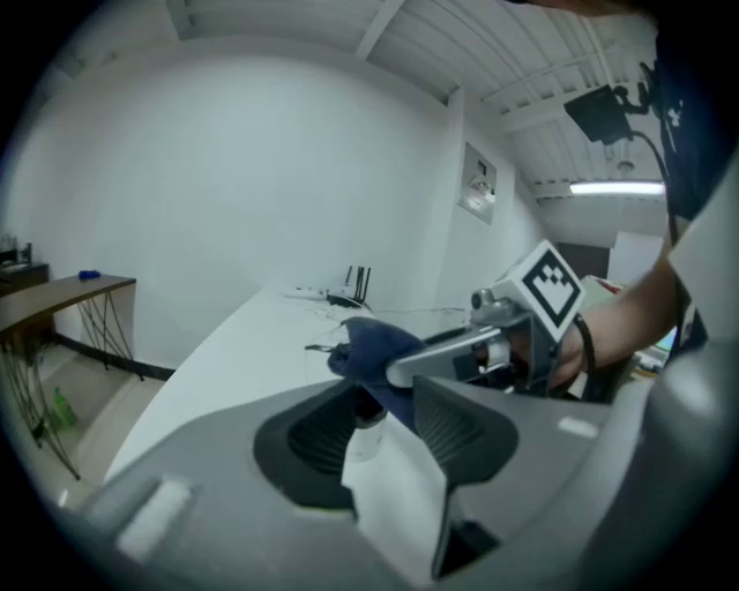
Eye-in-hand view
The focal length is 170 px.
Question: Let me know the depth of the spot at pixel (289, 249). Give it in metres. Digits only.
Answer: 0.915

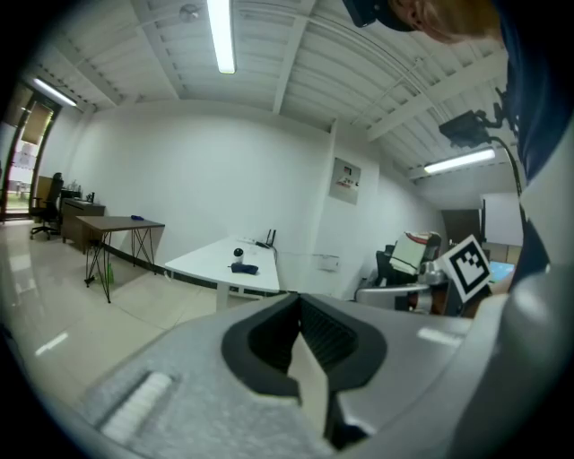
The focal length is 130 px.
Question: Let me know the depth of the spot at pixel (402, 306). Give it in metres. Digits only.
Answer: 0.122

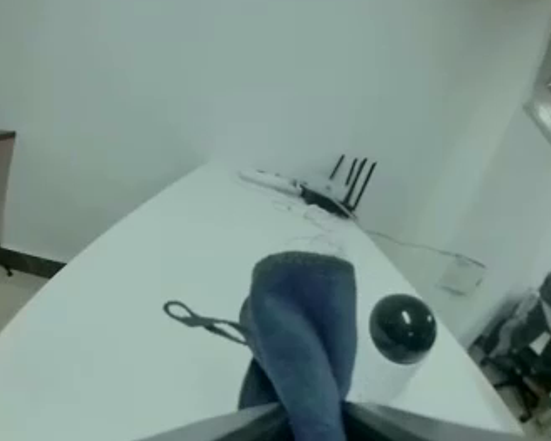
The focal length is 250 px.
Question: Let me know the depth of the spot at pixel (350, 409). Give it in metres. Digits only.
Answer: 0.077

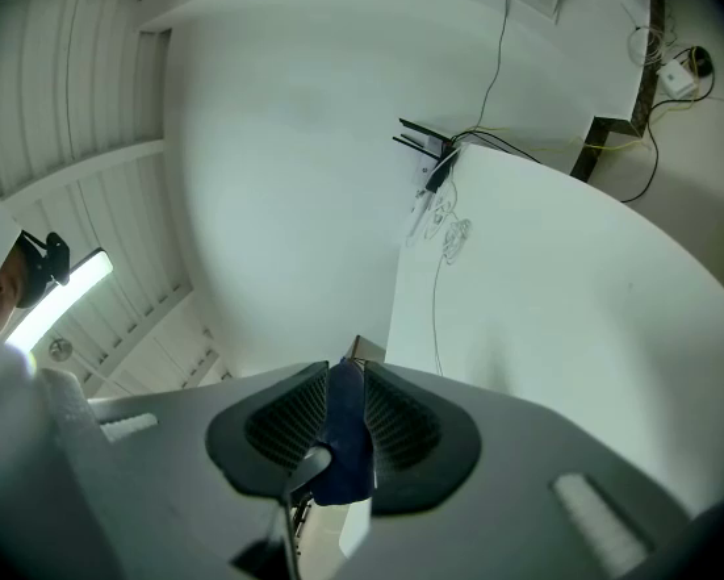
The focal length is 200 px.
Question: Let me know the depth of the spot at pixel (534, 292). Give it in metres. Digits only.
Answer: 0.169

